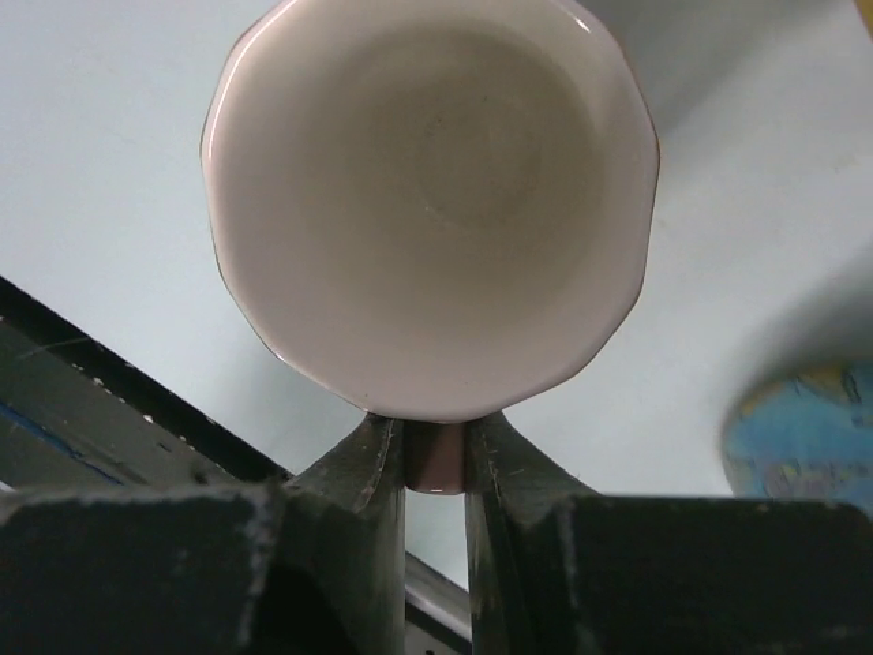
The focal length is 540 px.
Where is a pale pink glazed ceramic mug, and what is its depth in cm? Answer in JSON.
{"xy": [431, 169], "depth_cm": 10.8}
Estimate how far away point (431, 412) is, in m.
0.11
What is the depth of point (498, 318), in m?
0.10
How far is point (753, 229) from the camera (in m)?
0.19
